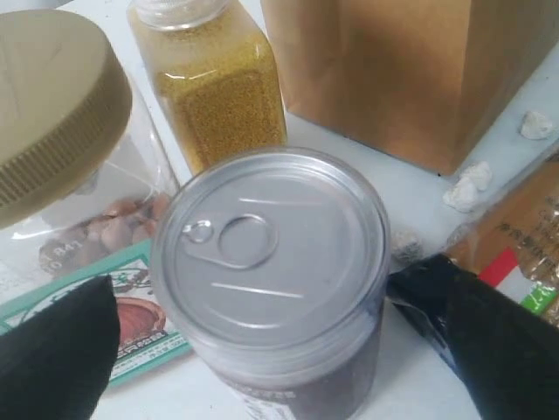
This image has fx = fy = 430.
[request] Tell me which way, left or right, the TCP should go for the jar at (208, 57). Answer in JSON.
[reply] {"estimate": "left"}
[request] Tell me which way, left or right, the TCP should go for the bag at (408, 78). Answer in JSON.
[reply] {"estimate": "right"}
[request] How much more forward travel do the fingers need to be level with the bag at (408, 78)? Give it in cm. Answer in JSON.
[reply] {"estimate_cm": 14.5}
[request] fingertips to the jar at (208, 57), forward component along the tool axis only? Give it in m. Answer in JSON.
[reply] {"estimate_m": 0.089}
